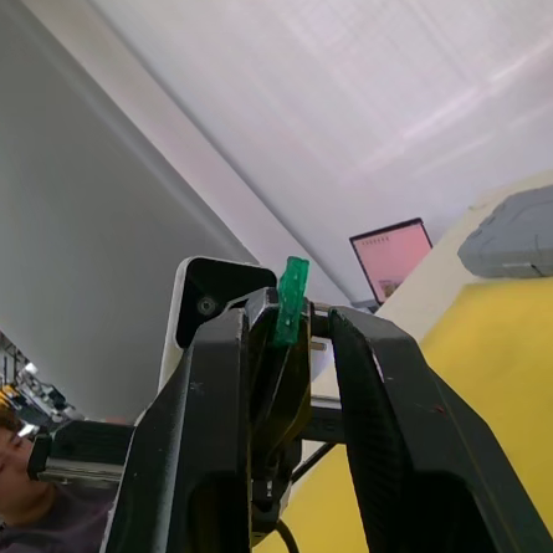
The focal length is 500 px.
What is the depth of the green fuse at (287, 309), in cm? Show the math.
Actual size ≈ 1.8 cm
Opposite edges: (282, 346), (296, 257)
Size in pixels = √((296 − 282)² + (346 − 257)²) = 90 px
Depth = focal length × actual size / size in pixels = 500 × 1.8 / 90 = 10.0 cm
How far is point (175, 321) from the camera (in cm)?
19.8
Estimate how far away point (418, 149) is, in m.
0.972
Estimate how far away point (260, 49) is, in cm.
106.3
